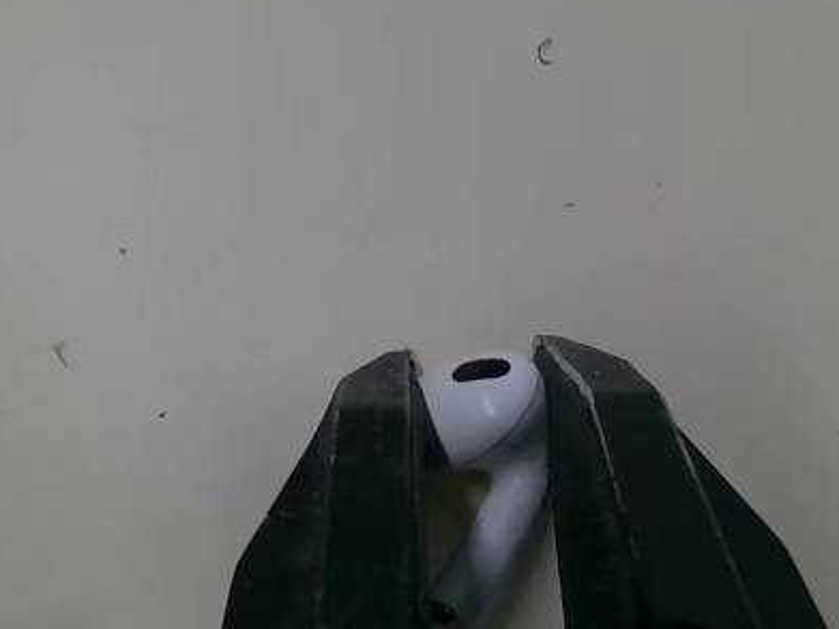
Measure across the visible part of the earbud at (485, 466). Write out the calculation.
Actual span ≈ 2.7 cm
Opposite edges: (481, 355), (491, 604)
Span in the image = √((491 - 481)² + (604 - 355)²) = 249 px
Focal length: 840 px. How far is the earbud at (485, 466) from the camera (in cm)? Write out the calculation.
Depth = focal length × actual span / span in the image = 840 × 2.7 / 249 = 9.1 cm
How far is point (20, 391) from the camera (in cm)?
10.3
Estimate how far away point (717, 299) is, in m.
0.10
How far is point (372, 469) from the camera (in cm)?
7.2
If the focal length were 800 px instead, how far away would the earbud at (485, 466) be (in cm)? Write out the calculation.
Depth = focal length × actual span / span in the image = 800 × 2.7 / 249 = 8.7 cm
